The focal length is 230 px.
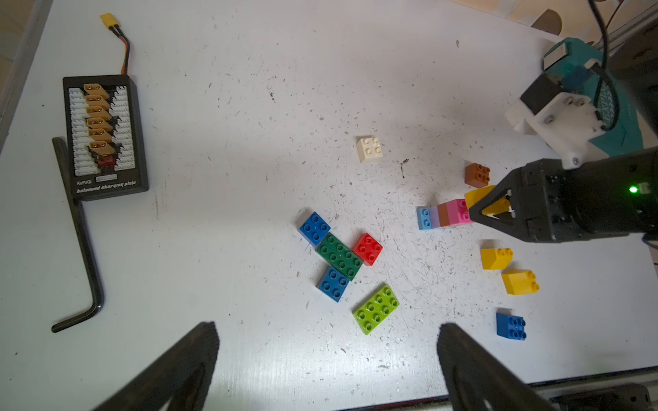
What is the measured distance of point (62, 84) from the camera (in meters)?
0.273

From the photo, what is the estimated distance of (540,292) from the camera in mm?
392

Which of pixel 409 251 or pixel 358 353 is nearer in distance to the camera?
pixel 358 353

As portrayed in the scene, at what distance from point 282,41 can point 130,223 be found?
1.104 feet

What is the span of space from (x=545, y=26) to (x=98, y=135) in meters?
0.934

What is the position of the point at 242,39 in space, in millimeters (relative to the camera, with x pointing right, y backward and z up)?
(-135, -363, 247)

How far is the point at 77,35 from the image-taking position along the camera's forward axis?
0.305m

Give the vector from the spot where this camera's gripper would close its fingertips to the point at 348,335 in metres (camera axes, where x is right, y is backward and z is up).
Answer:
(0.028, -0.212, -0.113)

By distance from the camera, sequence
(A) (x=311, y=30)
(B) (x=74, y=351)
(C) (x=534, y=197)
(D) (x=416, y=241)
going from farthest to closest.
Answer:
(A) (x=311, y=30)
(D) (x=416, y=241)
(B) (x=74, y=351)
(C) (x=534, y=197)

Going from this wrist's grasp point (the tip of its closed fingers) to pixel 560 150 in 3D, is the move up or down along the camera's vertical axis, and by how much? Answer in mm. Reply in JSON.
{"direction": "up", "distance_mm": 96}

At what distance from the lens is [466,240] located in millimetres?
381

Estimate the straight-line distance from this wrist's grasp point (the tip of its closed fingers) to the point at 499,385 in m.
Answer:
0.057

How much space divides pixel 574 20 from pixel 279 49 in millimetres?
743

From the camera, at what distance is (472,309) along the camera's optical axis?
357 millimetres

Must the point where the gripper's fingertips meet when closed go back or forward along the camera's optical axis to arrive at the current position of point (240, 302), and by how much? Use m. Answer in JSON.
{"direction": "forward", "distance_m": 0.190}

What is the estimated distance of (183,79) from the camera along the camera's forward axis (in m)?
0.327

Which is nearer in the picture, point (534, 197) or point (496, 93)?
point (534, 197)

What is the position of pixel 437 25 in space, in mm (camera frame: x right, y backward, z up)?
(230, -479, 352)

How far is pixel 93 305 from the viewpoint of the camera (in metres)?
0.246

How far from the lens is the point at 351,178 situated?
1.170ft

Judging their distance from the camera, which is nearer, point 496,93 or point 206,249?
point 206,249

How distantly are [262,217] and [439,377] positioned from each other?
0.327 metres

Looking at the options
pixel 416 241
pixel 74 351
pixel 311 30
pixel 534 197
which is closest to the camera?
pixel 534 197

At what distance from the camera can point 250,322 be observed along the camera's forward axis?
0.929 feet

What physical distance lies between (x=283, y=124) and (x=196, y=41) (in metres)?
0.173

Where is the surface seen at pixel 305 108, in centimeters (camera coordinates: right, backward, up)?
(-3.5, -36.4, 14.5)

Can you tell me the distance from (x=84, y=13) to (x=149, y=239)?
0.310 meters
